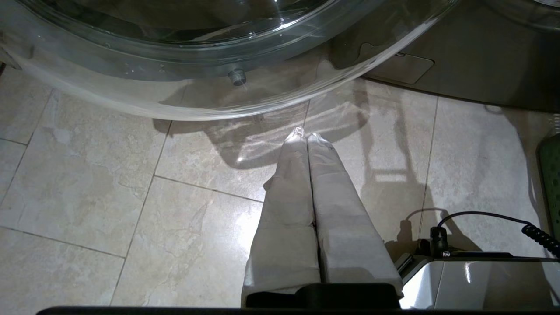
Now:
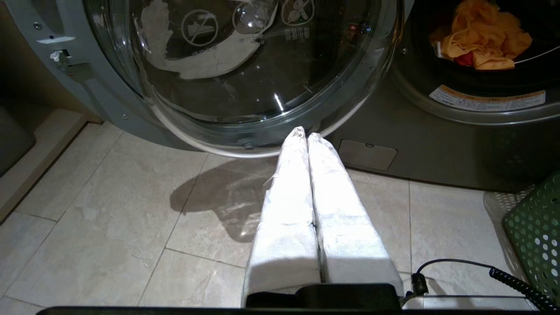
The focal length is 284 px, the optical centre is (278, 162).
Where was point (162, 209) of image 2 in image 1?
[144, 130]
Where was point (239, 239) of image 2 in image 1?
[236, 165]
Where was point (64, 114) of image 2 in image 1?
out of view
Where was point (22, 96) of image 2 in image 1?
out of view
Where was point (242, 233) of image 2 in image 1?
[239, 159]
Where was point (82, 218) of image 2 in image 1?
[54, 140]
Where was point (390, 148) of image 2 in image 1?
[425, 58]
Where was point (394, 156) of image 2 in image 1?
[428, 69]
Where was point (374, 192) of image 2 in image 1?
[394, 110]
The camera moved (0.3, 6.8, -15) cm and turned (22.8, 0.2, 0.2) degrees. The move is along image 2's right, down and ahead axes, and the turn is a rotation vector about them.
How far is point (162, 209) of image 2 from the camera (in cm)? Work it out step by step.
Same point in image 1: (144, 130)
Lens distortion: small
Without the rotation = (144, 130) rotated by (-22.8, -0.2, -0.2) degrees = (138, 246)
Parallax in y = 246 - 209 = 37 px
Pixels from centre = 246 - 162 = 84 px
Depth = (focal length * move down - pixels from centre * move ahead) / parallax = (284 * 6.8 - 84 * (-15)) / 37 = (1931.2 - (-1260)) / 37 = 3191.2 / 37 = 86.2 cm
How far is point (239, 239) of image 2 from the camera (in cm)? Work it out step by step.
Same point in image 1: (236, 165)
Lens distortion: small
Without the rotation = (236, 165) rotated by (-22.8, -0.2, -0.2) degrees = (231, 285)
Parallax in y = 285 - 239 = 46 px
Pixels from centre = 285 - 162 = 123 px
Depth = (focal length * move down - pixels from centre * move ahead) / parallax = (284 * 6.8 - 123 * (-15)) / 46 = (1931.2 - (-1845)) / 46 = 3776.2 / 46 = 82.1 cm
